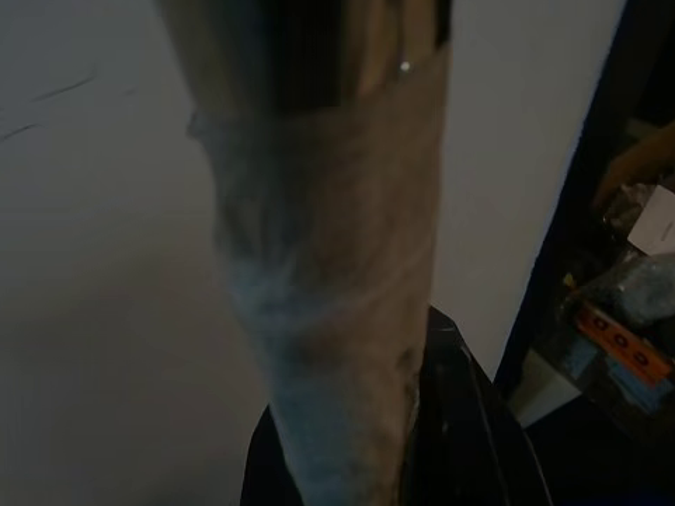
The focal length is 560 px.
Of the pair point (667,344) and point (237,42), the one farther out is point (667,344).
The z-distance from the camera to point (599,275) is 707 millimeters.
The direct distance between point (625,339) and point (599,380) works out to 96 millimeters.
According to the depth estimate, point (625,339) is 668 millimeters from the camera.
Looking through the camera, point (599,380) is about 739 millimeters away.
